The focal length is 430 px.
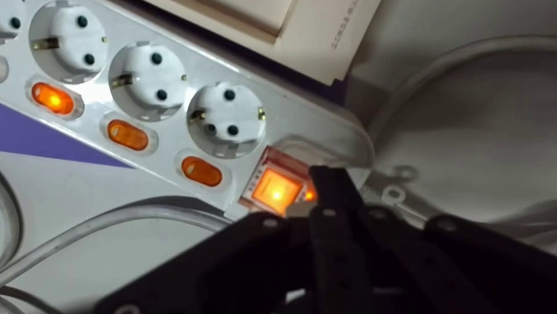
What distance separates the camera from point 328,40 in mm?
204

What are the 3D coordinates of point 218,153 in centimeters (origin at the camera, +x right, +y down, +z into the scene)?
(-3.1, -0.2, 21.6)

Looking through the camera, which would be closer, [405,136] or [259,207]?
[259,207]

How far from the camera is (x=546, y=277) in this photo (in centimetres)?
10.3

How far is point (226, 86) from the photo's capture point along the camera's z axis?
0.21 m

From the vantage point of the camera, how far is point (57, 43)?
0.699 ft

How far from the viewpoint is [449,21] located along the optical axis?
229 millimetres

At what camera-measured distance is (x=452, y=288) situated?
0.300 ft

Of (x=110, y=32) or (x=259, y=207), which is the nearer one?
(x=110, y=32)

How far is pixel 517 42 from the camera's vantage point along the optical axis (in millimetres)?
230

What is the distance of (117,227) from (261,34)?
15.6 centimetres

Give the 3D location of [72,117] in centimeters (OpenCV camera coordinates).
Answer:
(-10.5, -2.0, 21.1)

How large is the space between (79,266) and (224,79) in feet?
0.59

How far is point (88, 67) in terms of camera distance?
21.7cm

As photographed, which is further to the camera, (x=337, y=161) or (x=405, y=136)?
(x=405, y=136)

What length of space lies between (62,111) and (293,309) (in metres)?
0.17

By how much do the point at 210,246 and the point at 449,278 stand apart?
0.06 m

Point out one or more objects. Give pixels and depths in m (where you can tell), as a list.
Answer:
- extension cord (292, 119)
- large square switch (278, 192): 0.218 m
